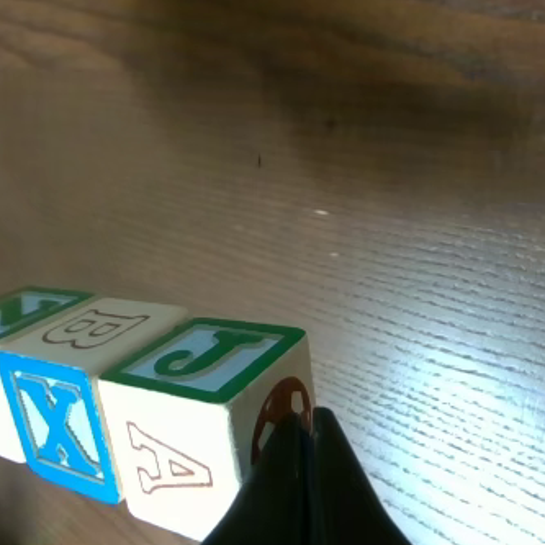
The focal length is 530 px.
(1) Say whether the green-Z block at <208, 359> is left of the gripper.
Options: No | Yes
Solution: Yes
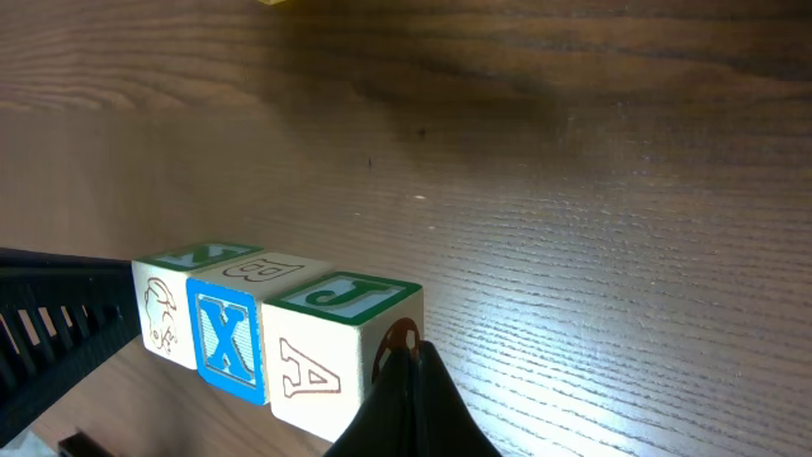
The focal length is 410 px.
(2) Say whether the pale block at <161, 271> is left of the gripper.
Options: Yes | No
Solution: Yes
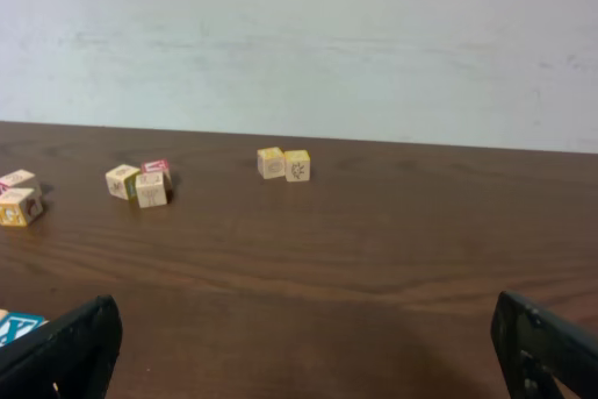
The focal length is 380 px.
(3) Say whether the Z-topped end block at <16, 206> is left of the gripper.
Options: Yes | No
Solution: Yes
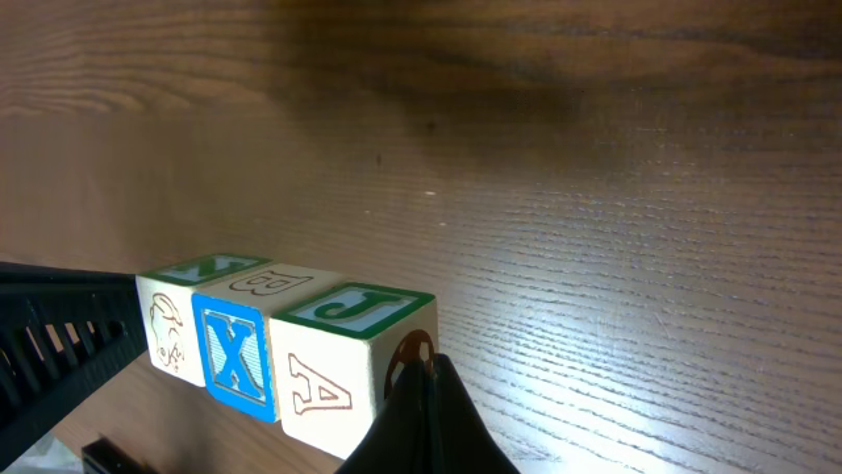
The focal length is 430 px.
(4) Say whether the green-Z block at <355, 310> is left of the gripper.
Options: No | Yes
Solution: Yes
